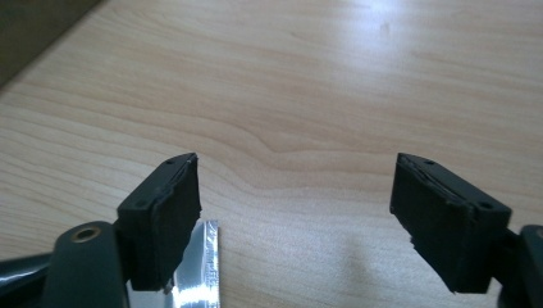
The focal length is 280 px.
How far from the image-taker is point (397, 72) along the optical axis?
0.192 metres

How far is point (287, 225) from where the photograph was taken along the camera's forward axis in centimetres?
14.0

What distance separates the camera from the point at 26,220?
0.150 metres

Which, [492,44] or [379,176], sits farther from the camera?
[492,44]

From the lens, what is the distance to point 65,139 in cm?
17.7

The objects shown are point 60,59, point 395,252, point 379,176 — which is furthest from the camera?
point 60,59

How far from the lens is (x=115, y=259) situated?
55 mm

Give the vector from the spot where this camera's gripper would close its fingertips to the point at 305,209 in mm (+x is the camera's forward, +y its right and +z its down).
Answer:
(32, 9, 22)

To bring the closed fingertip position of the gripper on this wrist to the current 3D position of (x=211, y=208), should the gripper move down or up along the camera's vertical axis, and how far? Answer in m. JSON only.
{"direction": "down", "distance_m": 0.022}

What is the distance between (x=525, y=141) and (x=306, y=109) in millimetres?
127

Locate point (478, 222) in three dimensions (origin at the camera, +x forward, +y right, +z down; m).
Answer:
(0.064, 0.048, 0.016)

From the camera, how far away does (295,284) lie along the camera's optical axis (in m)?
0.126

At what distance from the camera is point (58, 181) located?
0.161m

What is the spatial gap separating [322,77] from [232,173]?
0.305ft

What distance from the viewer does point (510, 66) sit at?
0.623ft

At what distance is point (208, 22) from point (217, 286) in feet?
0.675

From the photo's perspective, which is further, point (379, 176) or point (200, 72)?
point (200, 72)

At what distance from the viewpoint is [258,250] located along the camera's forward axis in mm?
135

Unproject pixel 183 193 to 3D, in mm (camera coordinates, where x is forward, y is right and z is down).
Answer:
(83, -26, 12)

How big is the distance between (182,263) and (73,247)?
0.075m

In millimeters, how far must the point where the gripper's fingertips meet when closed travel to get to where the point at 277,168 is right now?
46

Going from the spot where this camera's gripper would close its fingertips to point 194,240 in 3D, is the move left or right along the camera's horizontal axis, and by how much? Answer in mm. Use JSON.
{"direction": "left", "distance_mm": 46}

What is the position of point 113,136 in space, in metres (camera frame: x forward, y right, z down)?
(0.176, -0.100, -0.011)

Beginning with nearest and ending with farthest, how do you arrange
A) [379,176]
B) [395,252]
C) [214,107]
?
[395,252], [379,176], [214,107]

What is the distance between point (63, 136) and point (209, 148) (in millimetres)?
98

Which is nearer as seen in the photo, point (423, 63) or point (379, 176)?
point (379, 176)

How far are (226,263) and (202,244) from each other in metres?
0.014
